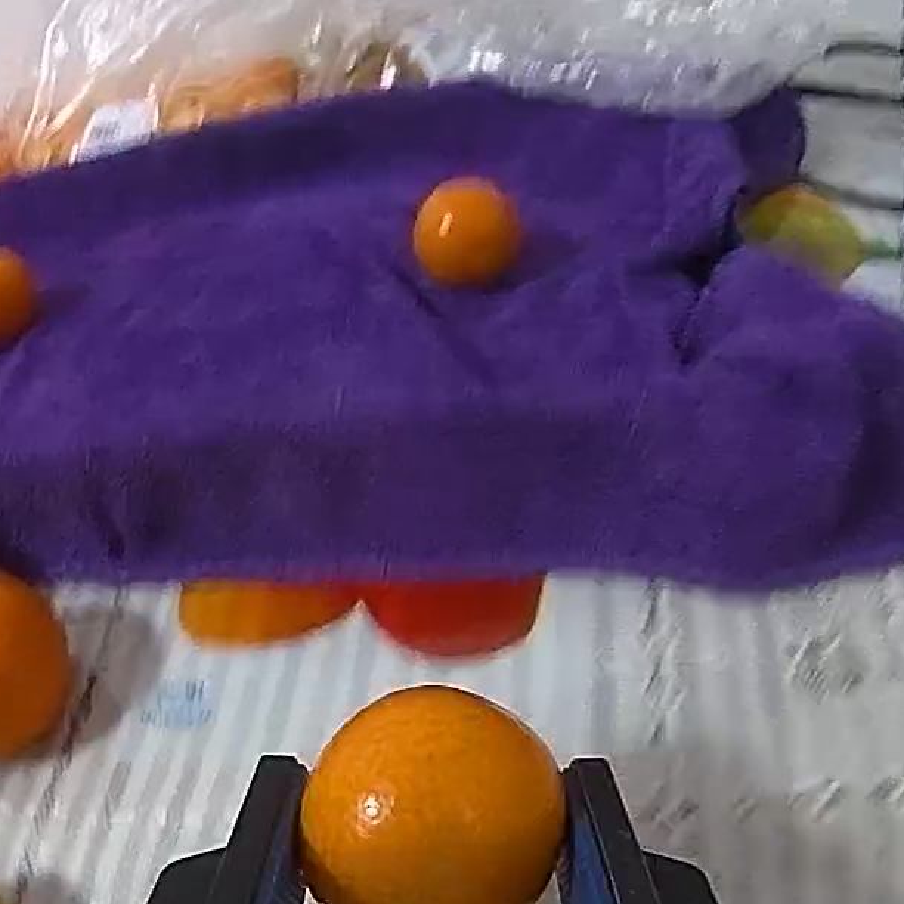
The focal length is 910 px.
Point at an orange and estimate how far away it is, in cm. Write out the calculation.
Pixel: (435, 802)
Edge pixels: (327, 744), (535, 897)
Size in pixels = √((535 − 327)² + (897 − 744)²) = 258 px
True size ≈ 3.0 cm
Distance = focal length × true size / size in pixels = 910 × 3.0 / 258 = 10.6 cm
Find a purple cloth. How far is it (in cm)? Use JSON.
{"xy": [271, 290], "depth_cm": 28.6}
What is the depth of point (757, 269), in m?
0.183
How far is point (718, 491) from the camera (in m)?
0.162
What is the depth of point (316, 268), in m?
0.288
